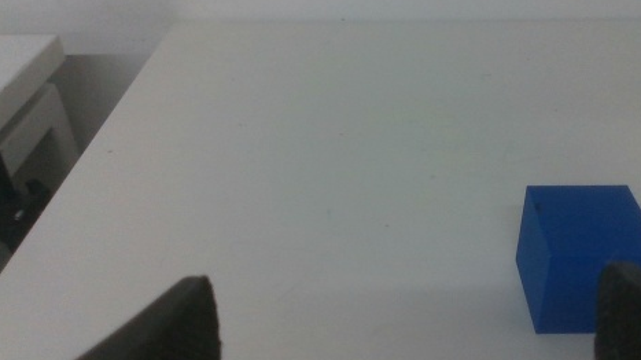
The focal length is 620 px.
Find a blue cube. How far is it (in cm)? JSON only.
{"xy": [588, 257], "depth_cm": 26.6}
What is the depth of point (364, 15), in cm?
61.5
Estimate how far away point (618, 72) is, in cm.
52.7
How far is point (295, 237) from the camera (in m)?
0.352
